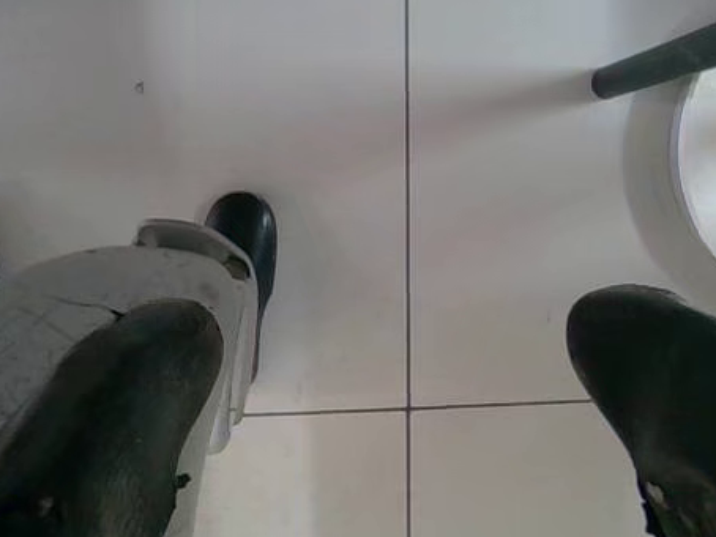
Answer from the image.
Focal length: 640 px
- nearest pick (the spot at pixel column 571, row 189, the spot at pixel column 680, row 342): the spot at pixel column 680, row 342
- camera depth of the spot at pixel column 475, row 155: 59.5 cm
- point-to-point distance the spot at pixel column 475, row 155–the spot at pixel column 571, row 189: 9.8 cm
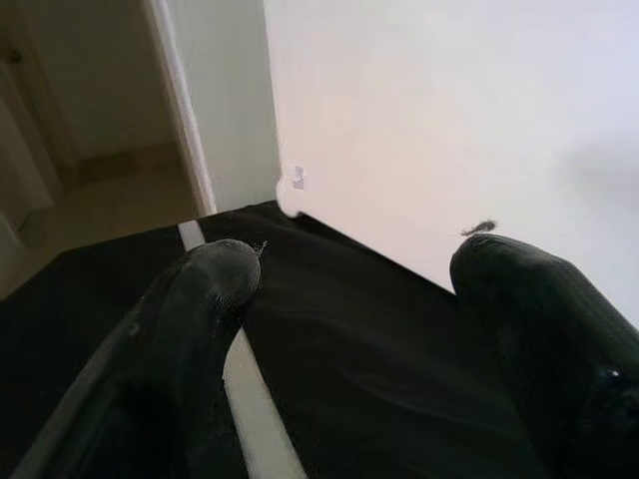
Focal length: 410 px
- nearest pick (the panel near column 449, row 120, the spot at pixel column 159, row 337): the spot at pixel column 159, row 337
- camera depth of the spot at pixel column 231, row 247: 9.1 cm
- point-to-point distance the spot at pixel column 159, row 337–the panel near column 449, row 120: 26.8 cm
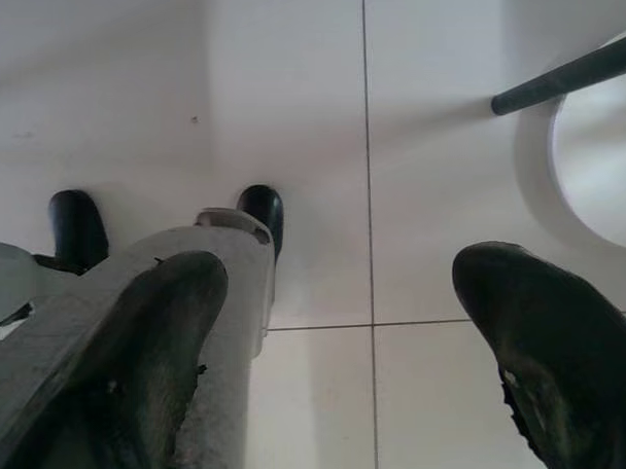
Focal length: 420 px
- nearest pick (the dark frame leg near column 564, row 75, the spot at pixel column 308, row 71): the dark frame leg near column 564, row 75
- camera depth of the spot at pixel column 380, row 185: 59.1 cm
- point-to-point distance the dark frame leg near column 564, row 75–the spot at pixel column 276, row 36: 35.5 cm
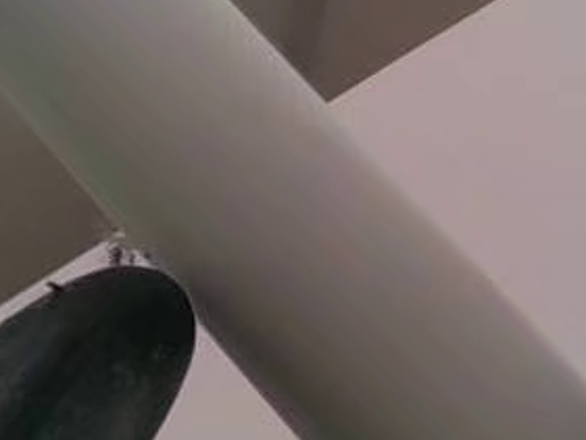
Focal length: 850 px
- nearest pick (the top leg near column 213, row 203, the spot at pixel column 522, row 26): the top leg near column 213, row 203
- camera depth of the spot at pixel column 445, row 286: 9.1 cm
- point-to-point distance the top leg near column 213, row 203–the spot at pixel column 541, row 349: 3.9 cm
